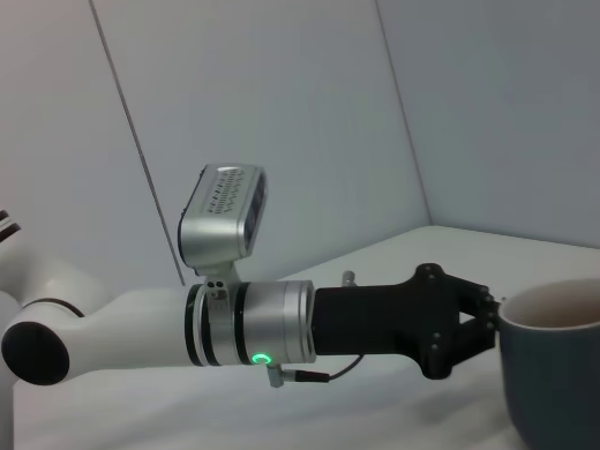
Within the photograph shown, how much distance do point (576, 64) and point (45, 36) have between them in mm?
590

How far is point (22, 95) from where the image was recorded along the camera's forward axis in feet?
2.719

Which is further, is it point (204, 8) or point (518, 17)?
point (204, 8)

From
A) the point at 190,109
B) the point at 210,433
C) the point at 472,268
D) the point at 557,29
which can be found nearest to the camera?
the point at 210,433

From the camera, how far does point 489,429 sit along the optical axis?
18.09 inches

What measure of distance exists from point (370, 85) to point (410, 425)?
1.965ft

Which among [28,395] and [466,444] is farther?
[28,395]

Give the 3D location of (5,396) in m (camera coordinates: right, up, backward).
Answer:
(-0.350, -0.204, -0.839)

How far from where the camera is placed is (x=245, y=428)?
549 mm

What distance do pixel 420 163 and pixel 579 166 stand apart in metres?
0.306

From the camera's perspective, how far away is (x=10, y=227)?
0.539 m

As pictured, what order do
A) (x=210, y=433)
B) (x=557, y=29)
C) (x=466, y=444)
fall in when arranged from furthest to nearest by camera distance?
1. (x=557, y=29)
2. (x=210, y=433)
3. (x=466, y=444)

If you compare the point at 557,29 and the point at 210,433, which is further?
the point at 557,29

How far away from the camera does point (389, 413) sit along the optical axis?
1.688 feet

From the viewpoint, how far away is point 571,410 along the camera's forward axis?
38.5 cm

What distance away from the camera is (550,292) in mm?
437

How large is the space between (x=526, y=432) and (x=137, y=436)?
0.326 m

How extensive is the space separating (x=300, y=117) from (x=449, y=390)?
0.521 m

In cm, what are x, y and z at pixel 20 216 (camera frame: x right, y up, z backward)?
(-33.5, 1.0, -84.3)

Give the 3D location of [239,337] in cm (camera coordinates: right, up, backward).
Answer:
(-4.1, -7.7, -47.7)

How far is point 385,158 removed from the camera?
3.302ft

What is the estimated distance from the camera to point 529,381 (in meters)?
0.398

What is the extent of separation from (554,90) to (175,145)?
459 mm
